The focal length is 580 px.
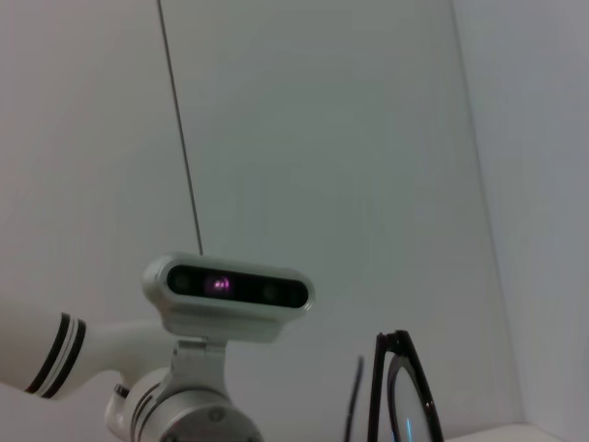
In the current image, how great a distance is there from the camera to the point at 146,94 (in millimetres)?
745

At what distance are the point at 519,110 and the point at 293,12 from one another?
319 mm

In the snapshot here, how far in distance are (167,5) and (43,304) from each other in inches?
16.00

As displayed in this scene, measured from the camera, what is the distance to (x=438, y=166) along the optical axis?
819mm

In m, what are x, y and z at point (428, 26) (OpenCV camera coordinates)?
(0.186, -0.269, 0.817)

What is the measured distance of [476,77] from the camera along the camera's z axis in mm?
813

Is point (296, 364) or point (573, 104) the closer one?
point (573, 104)

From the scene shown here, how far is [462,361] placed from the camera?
32.43 inches

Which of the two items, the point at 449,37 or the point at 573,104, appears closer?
the point at 573,104

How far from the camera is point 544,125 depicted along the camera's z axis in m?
0.695

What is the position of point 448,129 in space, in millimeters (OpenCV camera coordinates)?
(215, -128, 822)

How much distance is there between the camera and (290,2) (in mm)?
782

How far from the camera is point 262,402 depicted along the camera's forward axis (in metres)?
0.786

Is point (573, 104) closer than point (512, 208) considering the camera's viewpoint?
Yes

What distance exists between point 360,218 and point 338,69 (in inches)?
8.03

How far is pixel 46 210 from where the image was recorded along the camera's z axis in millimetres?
728

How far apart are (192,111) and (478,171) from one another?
1.322 ft

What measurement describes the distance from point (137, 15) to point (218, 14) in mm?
102

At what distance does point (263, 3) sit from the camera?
775 mm

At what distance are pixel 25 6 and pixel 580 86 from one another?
2.124 feet

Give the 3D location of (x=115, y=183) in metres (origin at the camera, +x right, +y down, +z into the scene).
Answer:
(-0.224, -0.047, 0.740)
